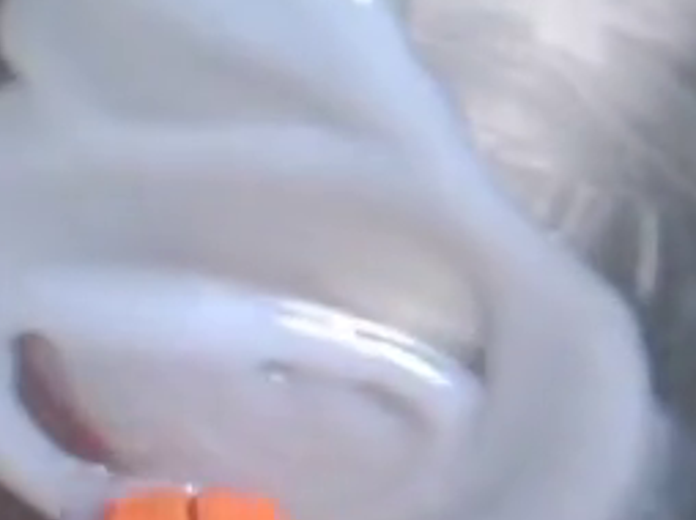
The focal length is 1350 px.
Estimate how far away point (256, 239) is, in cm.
11.7
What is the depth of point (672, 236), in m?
0.12
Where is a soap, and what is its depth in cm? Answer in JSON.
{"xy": [220, 247], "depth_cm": 11.8}
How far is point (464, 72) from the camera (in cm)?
11.5
